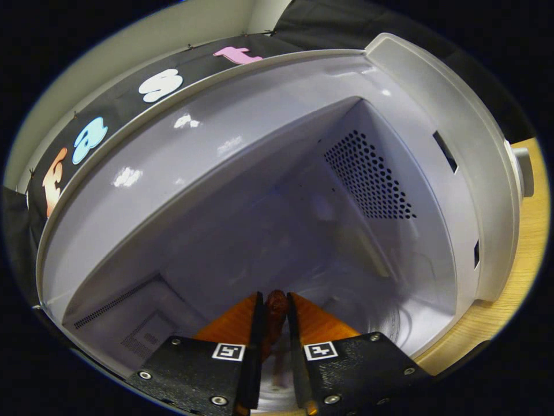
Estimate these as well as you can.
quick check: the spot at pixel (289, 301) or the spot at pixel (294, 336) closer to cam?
The spot at pixel (294, 336)

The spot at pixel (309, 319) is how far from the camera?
3.7 inches

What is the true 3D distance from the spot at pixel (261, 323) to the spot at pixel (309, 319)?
1.2 inches

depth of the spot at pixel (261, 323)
3.6 inches

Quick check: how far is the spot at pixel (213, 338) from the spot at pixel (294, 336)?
1.8 inches

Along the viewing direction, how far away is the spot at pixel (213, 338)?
2.9 inches

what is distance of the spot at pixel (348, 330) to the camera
3.0 inches

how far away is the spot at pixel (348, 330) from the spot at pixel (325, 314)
1.0 inches

